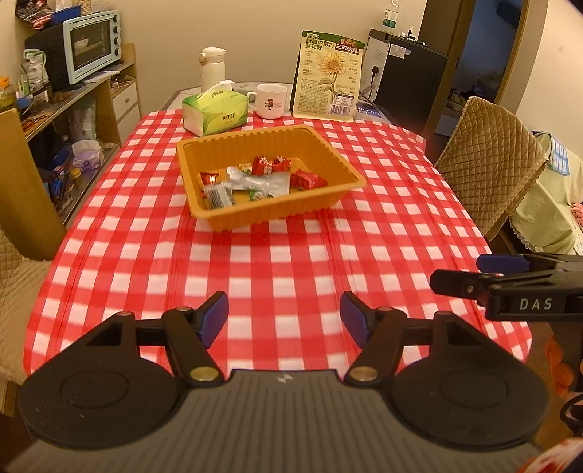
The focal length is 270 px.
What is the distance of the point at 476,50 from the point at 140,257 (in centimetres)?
469.2

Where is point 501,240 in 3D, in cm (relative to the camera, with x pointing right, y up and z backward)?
(172.3, -8.4, -163.8)

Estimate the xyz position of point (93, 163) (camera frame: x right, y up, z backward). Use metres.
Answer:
(-0.828, 0.290, -0.944)

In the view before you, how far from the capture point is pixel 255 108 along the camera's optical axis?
688mm

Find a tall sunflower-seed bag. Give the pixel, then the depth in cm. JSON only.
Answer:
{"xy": [330, 75], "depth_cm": 68.0}

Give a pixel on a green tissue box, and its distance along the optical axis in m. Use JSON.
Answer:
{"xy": [215, 113], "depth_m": 0.560}

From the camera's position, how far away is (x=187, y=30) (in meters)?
1.030

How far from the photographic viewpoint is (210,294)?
327 mm

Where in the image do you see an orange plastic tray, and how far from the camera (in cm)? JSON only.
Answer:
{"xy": [204, 147], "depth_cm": 47.3}

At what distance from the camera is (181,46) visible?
1.095 metres

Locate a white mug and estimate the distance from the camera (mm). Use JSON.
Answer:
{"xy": [270, 100], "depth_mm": 652}

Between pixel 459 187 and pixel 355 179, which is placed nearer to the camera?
pixel 355 179

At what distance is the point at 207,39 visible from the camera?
42.78 inches

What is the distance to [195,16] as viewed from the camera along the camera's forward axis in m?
0.979

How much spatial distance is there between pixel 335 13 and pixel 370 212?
116.6cm

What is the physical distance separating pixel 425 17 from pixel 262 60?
2085 mm

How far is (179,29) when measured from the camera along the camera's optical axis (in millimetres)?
1019

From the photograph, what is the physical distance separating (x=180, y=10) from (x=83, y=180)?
94.3 cm

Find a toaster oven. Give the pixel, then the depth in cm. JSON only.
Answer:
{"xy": [93, 46], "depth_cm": 78.7}

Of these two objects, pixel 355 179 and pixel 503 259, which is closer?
pixel 503 259

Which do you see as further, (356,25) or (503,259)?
(356,25)

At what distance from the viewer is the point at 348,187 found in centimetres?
40.6

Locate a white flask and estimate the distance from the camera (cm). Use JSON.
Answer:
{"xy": [213, 66], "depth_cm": 60.7}
